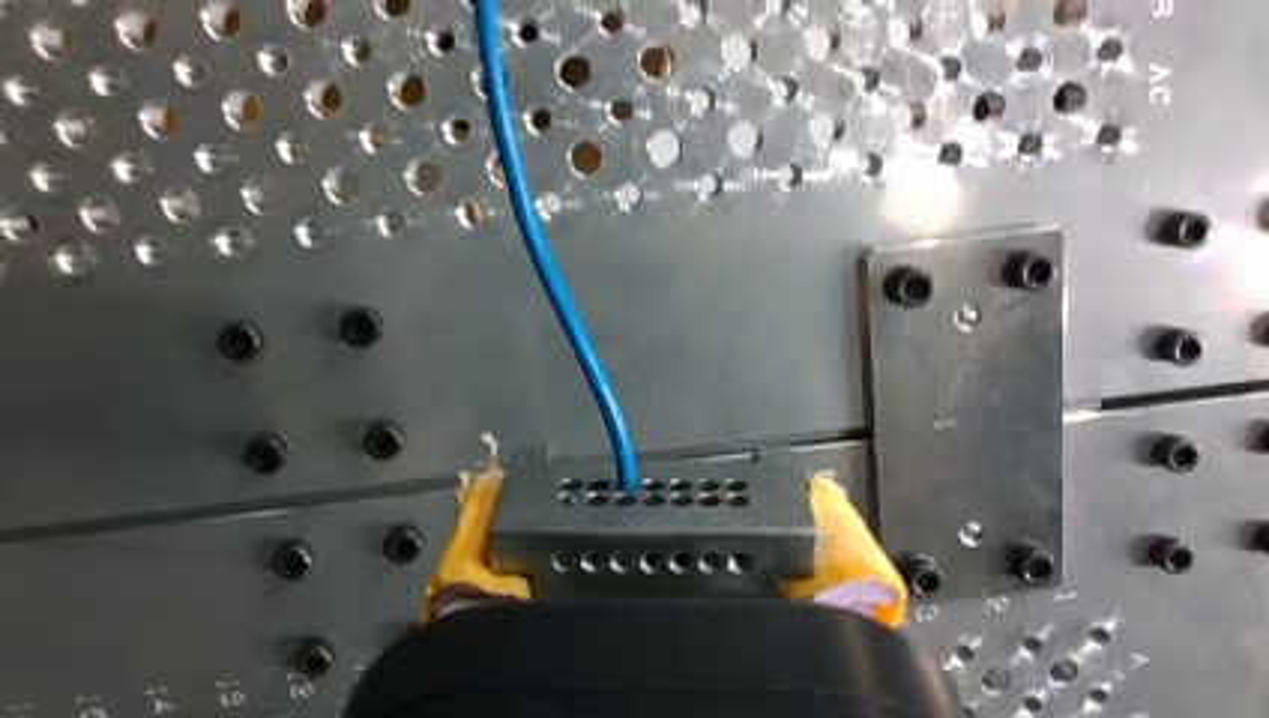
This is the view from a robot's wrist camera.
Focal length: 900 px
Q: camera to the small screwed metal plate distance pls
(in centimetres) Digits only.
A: 23.9
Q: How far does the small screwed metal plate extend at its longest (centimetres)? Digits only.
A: 10.0
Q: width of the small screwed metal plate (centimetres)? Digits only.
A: 5.1
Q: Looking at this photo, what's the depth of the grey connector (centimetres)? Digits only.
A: 10.9
